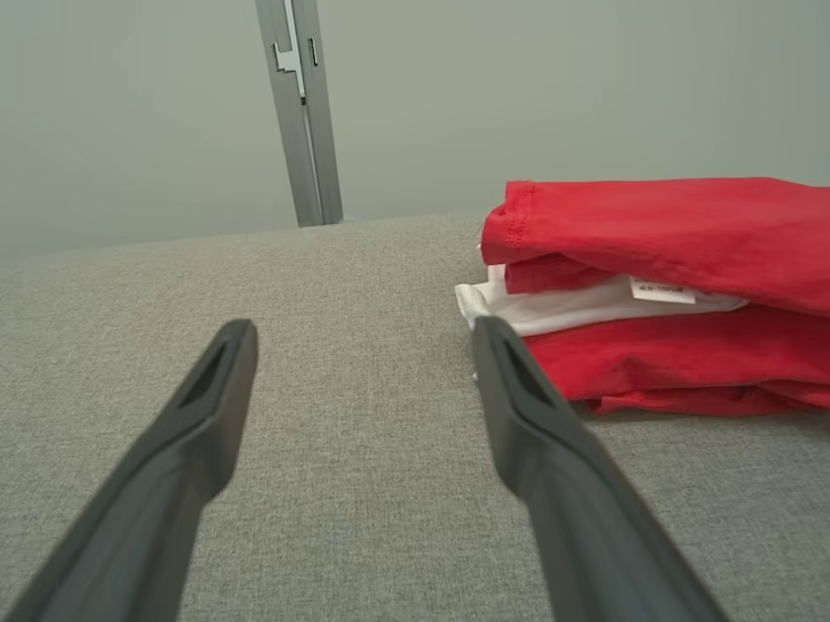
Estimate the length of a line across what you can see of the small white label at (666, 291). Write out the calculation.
Real size ~ 2.6 cm
Edge pixels: (631, 287), (695, 295)
Size in the image = sqrt((695 - 631)**2 + (295 - 287)**2) = 64 px
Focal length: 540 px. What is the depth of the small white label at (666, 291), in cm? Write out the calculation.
Depth = focal length * real size / size in the image = 540 * 2.6 / 64 = 21.9 cm
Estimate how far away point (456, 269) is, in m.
0.39
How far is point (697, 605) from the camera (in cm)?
5.6
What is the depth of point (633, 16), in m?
0.60
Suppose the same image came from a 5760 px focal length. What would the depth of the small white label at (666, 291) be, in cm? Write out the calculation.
Depth = focal length * real size / size in the image = 5760 * 2.6 / 64 = 234.0 cm
